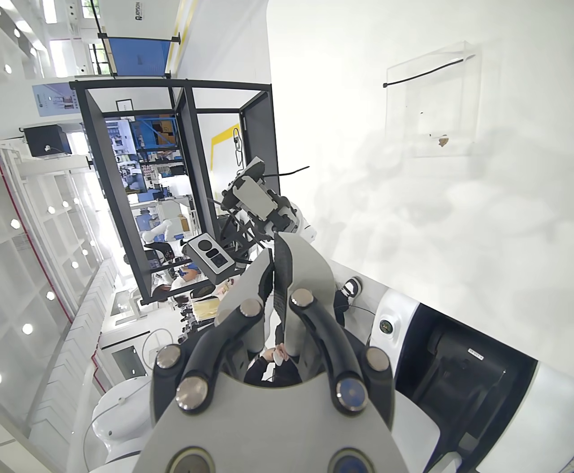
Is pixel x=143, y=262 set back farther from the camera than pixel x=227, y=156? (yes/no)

no

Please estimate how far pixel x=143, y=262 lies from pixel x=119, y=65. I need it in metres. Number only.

3.89

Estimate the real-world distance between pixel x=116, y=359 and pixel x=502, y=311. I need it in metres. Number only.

5.55

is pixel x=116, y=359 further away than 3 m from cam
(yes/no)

yes

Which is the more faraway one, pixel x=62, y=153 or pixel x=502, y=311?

pixel x=62, y=153

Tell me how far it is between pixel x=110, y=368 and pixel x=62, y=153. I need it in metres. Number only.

3.92

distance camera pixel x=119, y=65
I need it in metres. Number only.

3.03

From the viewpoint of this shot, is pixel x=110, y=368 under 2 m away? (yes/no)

no

